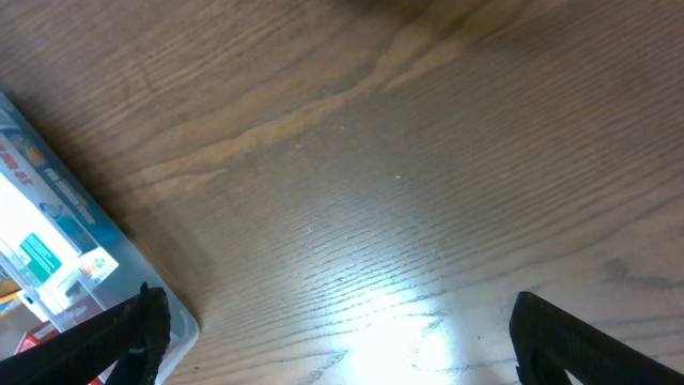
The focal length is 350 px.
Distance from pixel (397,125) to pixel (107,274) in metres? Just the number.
0.262

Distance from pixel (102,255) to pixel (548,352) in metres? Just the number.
0.315

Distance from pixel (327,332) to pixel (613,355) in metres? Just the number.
0.258

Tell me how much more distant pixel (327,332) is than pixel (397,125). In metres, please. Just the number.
0.039

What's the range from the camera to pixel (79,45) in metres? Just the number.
0.286

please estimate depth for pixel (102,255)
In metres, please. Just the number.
0.281

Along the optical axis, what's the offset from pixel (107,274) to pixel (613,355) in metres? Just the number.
-0.220

